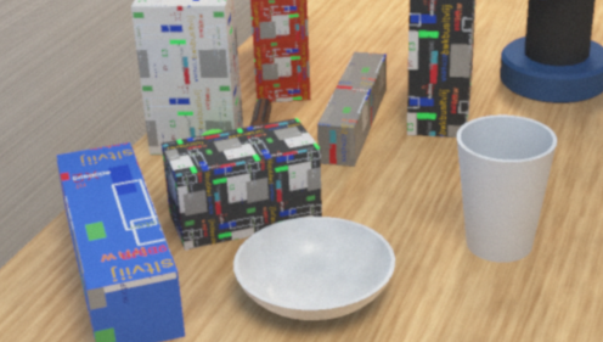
### Give the 3D distance separating the cup seen at column 503, row 184 and the surface at column 101, row 275. Answer in a sentence.
The distance separating the cup seen at column 503, row 184 and the surface at column 101, row 275 is roughly 13.1 in.

### Length of the straight line joining the surface at column 350, row 171 and the box seen at column 187, row 60? Answer in a sentence.
As the crow flies, the surface at column 350, row 171 to the box seen at column 187, row 60 is 7.7 in.

### Give me the depth of the box seen at column 187, row 60. Answer in a sentence.
From where the picture was taken, the box seen at column 187, row 60 is about 41.6 in away.

### Between the cup seen at column 503, row 184 and the surface at column 371, row 169, what's closest to the camera? Answer in a sentence.
The nearer to the camera, of the cup seen at column 503, row 184 and the surface at column 371, row 169, is the cup seen at column 503, row 184.

### Now find how far the surface at column 371, row 169 is from the surface at column 237, row 256. Answer in a sentence.
distance from the surface at column 237, row 256 to the surface at column 371, row 169 is roughly 9.1 in

